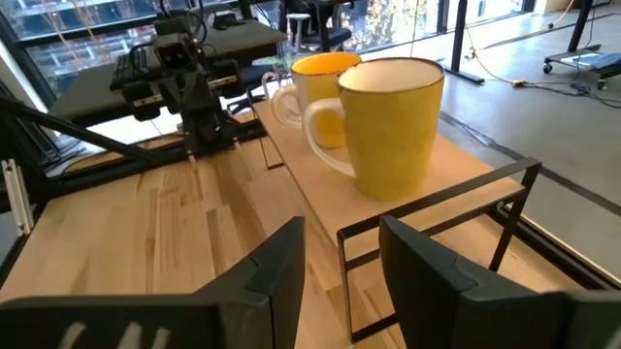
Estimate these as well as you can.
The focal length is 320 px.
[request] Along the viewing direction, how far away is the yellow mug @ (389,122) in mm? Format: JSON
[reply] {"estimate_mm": 259}
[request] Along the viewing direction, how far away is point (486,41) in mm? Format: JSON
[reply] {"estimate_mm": 4001}
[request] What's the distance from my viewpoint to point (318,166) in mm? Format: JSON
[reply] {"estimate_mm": 386}
